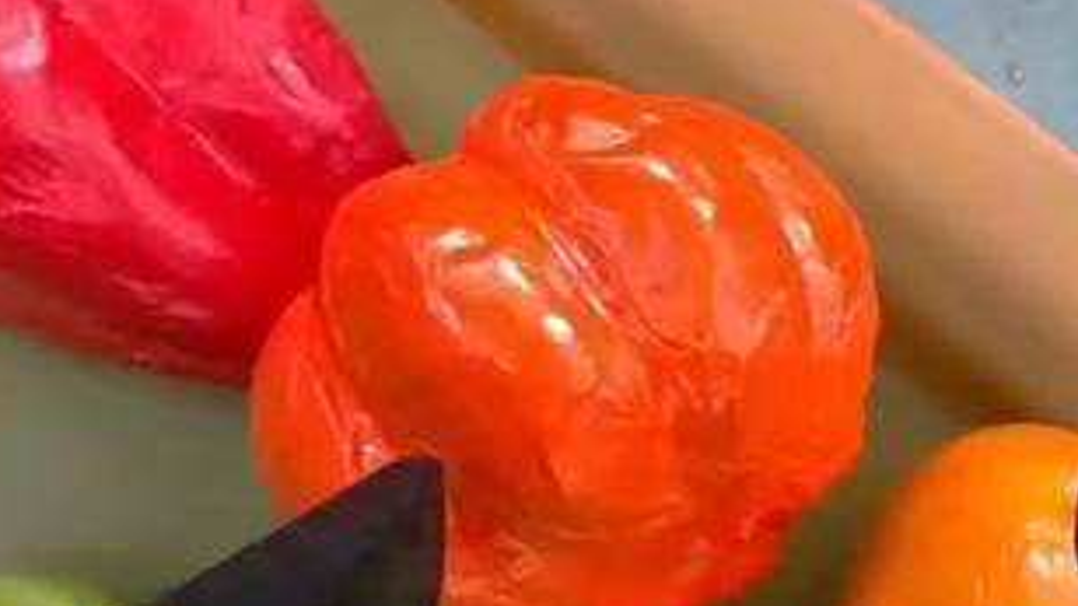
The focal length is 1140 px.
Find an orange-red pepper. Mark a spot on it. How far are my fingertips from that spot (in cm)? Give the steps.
Where the fingertips would meet: pixel (793, 520), depth ≈ 10.9 cm
Orange-red pepper: pixel (586, 369), depth ≈ 11.6 cm
Forward = object depth − fingertip depth = 11.6 − 10.9 = 0.7 cm
Right of the fingertips ≈ -2.0 cm
Down from the fingertips ≈ -1.4 cm
Straight-line distance = √(forward² + right² + down²) = √(0.7² + (-2.0)² + (-1.4)²) = 2.5 cm
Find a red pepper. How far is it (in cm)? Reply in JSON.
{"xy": [61, 89], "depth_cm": 13.2}
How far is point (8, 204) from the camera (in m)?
0.131
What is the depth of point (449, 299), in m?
0.115
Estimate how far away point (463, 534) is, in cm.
12.5
